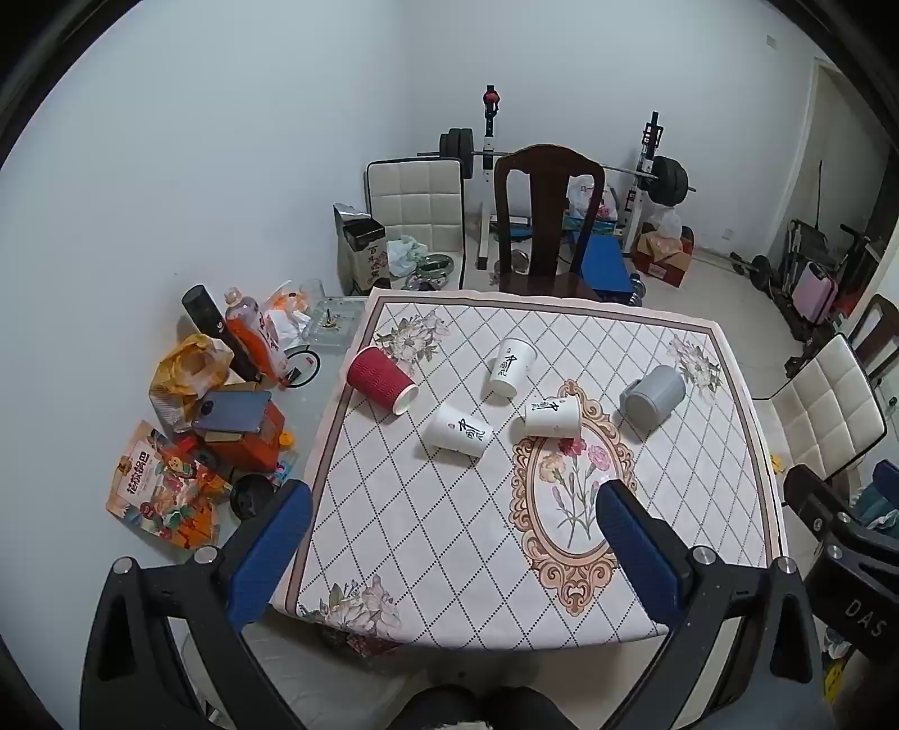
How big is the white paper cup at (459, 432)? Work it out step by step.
True size ≈ 9.6 cm
Opposite edges: (428, 418), (486, 445)
Size in pixels = √((486 − 428)² + (445 − 418)²) = 64 px
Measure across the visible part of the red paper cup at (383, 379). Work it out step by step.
True size ≈ 7.5 cm
Opposite edges: (369, 399), (395, 363)
Size in pixels = √((395 − 369)² + (399 − 363)²) = 44 px
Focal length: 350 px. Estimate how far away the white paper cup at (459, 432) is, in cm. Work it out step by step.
Distance from the camera = focal length × true size / size in pixels = 350 × 9.6 / 64 = 52.5 cm
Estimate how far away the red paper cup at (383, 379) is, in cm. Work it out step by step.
Distance from the camera = focal length × true size / size in pixels = 350 × 7.5 / 44 = 59.7 cm
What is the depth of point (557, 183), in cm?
108.0
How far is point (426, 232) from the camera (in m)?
1.392
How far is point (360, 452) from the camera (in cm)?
56.1
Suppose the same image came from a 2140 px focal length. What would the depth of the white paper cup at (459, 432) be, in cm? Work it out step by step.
Distance from the camera = focal length × true size / size in pixels = 2140 × 9.6 / 64 = 321.0 cm
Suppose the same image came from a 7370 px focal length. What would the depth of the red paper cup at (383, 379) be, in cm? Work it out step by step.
Distance from the camera = focal length × true size / size in pixels = 7370 × 7.5 / 44 = 1256.2 cm
